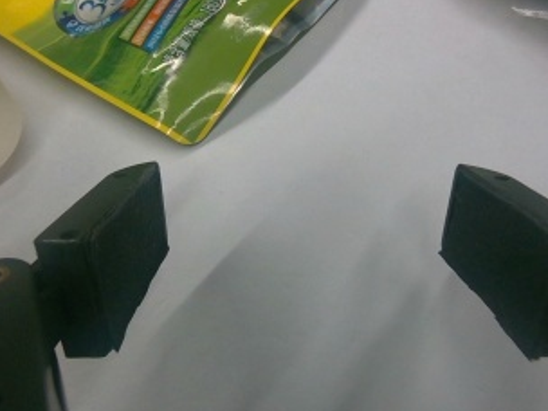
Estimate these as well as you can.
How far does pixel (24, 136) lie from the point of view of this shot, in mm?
145 millimetres
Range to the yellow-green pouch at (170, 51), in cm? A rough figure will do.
14 centimetres
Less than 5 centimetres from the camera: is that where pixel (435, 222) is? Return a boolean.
false
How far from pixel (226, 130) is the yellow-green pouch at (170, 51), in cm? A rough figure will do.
3 centimetres
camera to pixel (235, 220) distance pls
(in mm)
124 millimetres
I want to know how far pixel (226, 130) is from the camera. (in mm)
141 millimetres
